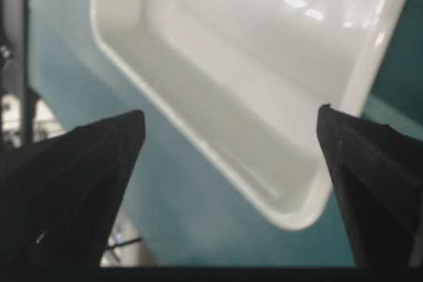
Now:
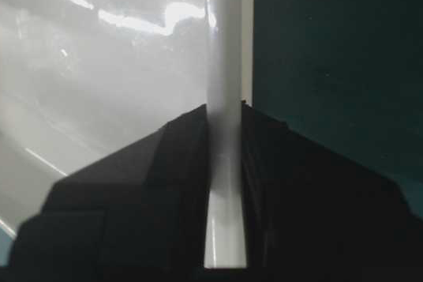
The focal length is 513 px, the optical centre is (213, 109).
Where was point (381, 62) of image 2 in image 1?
out of view
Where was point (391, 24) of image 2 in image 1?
out of view
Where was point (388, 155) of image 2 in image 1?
out of view
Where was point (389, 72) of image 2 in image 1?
out of view
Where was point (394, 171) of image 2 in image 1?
out of view
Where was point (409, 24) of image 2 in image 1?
out of view
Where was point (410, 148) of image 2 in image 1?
out of view
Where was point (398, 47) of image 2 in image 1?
out of view
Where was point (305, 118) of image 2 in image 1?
out of view
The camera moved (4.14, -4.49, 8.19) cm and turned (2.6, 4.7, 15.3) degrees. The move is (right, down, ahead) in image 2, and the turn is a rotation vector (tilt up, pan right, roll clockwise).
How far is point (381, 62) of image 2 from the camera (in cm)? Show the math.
Match in image 1: out of view, so can't triangulate
Depth by eye ≈ 14.1 cm
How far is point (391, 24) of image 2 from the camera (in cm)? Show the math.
Match in image 1: out of view, so can't triangulate
Depth by eye ≈ 13.5 cm
